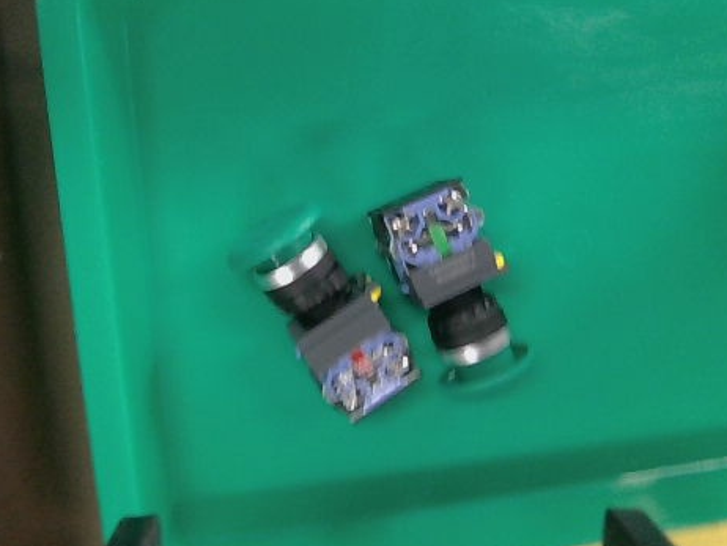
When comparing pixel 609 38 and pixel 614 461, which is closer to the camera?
pixel 609 38

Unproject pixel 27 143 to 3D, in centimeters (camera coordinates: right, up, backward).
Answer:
(-12.0, 4.6, -25.4)

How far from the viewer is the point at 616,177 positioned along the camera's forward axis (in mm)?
299

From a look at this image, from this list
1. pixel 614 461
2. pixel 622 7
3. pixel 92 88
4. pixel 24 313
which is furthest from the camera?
pixel 614 461

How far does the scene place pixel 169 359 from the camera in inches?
10.81

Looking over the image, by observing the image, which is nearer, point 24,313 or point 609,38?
point 24,313

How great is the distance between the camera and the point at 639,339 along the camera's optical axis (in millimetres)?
312

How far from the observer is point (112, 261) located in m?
0.243

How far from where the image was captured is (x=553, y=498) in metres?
0.313

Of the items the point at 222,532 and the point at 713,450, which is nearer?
the point at 222,532

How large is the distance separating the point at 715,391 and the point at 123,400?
247 mm

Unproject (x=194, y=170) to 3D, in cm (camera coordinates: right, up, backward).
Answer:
(-6.3, 3.8, -26.6)

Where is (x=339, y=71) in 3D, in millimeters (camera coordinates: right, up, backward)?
(-9, 75, -271)

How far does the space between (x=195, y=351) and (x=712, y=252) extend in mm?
217

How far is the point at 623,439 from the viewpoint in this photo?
1.042 ft

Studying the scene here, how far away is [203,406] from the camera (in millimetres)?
280

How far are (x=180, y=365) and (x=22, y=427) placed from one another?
0.062m

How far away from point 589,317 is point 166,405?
17.5 cm

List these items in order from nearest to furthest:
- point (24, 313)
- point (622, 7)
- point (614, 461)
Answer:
1. point (24, 313)
2. point (622, 7)
3. point (614, 461)

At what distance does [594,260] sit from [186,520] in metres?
0.194

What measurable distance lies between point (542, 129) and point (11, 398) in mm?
228

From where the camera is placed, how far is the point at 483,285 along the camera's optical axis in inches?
11.62

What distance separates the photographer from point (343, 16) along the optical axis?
0.268m
